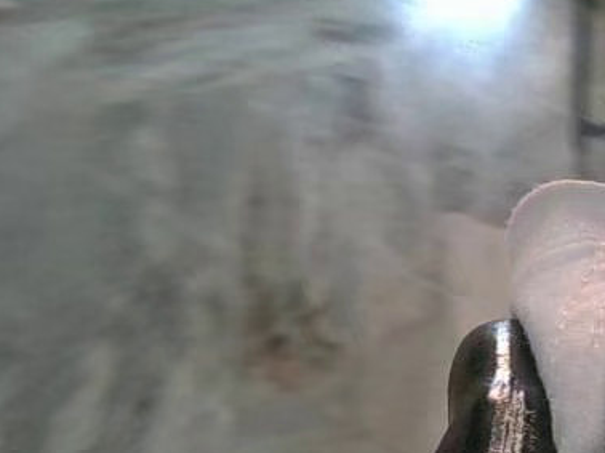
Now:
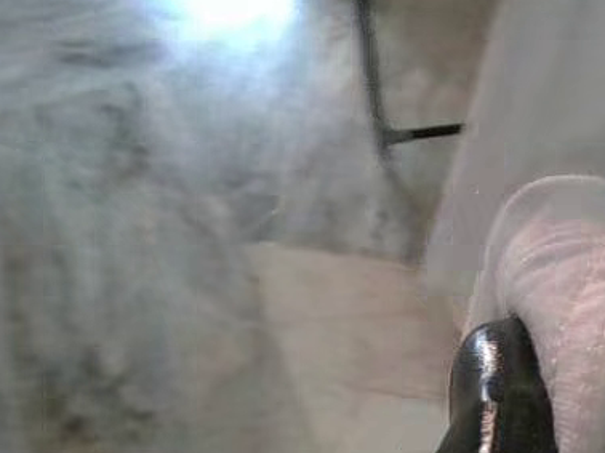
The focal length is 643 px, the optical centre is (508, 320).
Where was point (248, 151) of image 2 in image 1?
[457, 129]
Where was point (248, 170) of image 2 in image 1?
[455, 147]
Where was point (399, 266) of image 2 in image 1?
hidden
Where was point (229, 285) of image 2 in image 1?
[420, 246]
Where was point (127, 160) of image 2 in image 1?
[354, 126]
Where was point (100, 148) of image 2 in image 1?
[336, 112]
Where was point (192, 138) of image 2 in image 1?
[411, 112]
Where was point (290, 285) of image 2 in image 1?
[472, 255]
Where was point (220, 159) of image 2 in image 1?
[431, 133]
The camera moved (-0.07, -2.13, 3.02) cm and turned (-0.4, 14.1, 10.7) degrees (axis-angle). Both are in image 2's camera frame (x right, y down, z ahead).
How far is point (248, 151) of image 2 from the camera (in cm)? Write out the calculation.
In image 1: (457, 129)
Lens distortion: small
With the camera's turn undone = (457, 129) rotated by (0.4, -14.1, -10.7) degrees = (254, 142)
Shift in y = 142 - 151 = -9 px, too small to triangulate
Estimated depth ≈ 101.0 cm
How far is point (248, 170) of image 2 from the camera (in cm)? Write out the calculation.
In image 1: (455, 147)
Lens distortion: small
With the camera's turn undone = (455, 147) rotated by (0.4, -14.1, -10.7) degrees = (255, 161)
Shift in y = 161 - 170 = -9 px, too small to triangulate
Estimated depth ≈ 98.6 cm
